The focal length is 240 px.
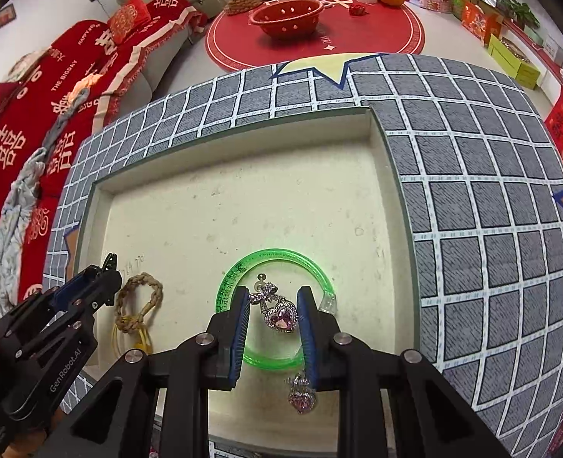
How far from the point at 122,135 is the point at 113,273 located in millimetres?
248

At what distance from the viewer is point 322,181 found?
16.4 cm

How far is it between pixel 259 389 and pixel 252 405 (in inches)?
0.58

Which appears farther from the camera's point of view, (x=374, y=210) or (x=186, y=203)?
(x=186, y=203)

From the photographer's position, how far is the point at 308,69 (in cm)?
21.3

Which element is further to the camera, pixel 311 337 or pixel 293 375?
pixel 293 375

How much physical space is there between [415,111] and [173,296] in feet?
0.834

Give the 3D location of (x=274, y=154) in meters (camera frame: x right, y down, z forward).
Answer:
(-0.006, -0.059, 0.180)

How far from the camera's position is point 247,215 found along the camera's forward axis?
170 millimetres

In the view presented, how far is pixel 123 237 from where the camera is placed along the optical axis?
20.2 centimetres

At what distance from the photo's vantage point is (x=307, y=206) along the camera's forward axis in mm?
161

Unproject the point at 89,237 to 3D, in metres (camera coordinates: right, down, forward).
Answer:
(-0.210, 0.008, 0.196)

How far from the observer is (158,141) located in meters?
0.236

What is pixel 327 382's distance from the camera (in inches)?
2.52

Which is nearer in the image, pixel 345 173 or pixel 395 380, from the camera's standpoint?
pixel 395 380

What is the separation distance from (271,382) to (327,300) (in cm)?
6.6

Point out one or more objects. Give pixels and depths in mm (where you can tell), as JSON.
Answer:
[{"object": "pink heart charm", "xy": [281, 318], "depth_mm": 131}, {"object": "green bangle", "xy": [274, 257]}]

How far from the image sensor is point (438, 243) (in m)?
0.131
